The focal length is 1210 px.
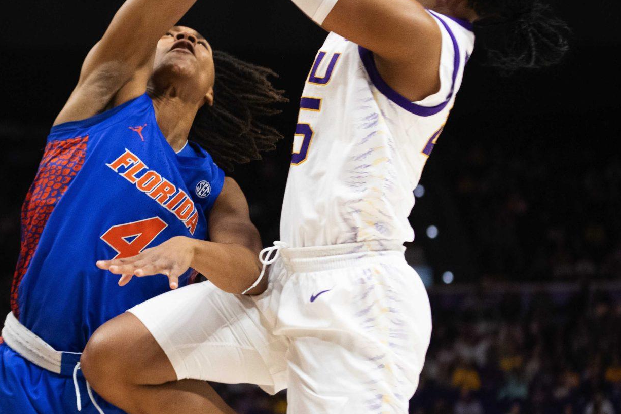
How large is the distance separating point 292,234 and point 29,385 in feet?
3.19

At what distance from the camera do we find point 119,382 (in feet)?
11.1

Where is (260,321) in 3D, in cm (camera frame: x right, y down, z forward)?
(-14, 33, 349)

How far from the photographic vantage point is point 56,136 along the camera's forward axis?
391cm

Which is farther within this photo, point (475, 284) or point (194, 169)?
point (475, 284)

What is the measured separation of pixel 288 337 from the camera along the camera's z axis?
336cm

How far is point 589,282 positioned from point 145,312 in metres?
16.6

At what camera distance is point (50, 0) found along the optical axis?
17522mm

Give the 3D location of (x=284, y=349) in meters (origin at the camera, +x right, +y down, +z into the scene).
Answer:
(-0.07, 0.41, 3.48)

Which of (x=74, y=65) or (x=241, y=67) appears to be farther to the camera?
(x=74, y=65)

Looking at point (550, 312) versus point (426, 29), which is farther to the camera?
point (550, 312)

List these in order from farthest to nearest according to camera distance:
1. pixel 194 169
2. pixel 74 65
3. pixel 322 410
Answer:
pixel 74 65, pixel 194 169, pixel 322 410

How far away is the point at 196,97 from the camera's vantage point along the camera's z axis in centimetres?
417

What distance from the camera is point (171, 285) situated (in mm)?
3594

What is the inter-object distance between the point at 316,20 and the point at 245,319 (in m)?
0.88

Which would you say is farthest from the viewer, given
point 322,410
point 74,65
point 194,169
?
point 74,65

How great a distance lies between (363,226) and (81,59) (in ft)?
50.8

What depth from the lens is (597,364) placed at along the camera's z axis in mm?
17633

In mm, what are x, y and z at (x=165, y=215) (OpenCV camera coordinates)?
(-461, 28, 3841)

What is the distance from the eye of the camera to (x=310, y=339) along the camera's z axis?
3282 millimetres

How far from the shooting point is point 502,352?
18244 millimetres

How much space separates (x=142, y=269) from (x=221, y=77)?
1.61 metres

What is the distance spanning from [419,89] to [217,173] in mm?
982
